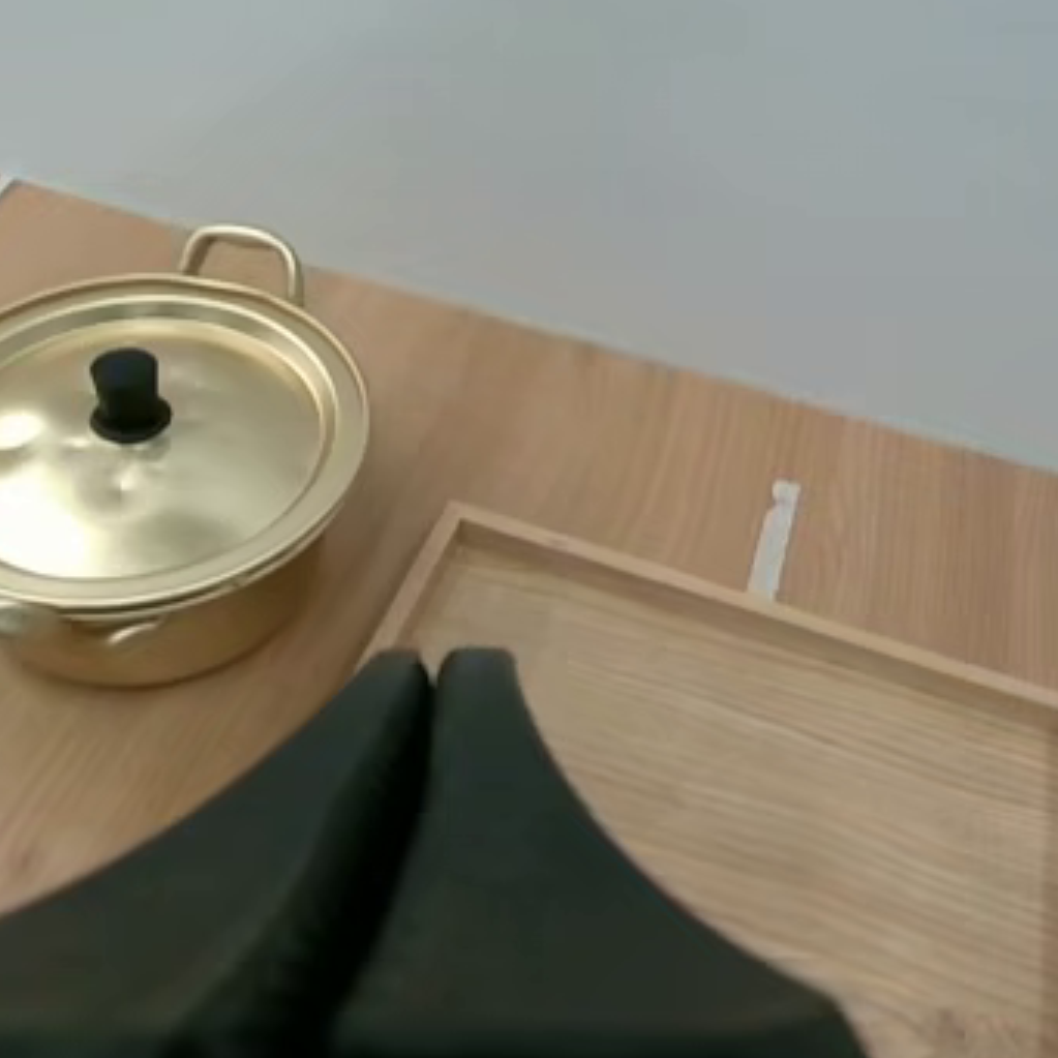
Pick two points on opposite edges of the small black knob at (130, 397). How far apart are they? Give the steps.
Physical size ≈ 3.3 cm
Edges: (130, 349), (130, 442)
Apparent size = 442 − 349 = 93 px
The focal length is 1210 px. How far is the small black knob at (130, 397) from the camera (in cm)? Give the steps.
Depth = focal length × physical size ÷ apparent size = 1210 × 3.3 ÷ 93 = 42.9 cm
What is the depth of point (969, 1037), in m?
0.36
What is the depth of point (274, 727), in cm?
42.9
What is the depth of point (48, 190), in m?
0.66
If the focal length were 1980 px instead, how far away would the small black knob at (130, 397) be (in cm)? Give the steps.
Depth = focal length × physical size ÷ apparent size = 1980 × 3.3 ÷ 93 = 70.3 cm
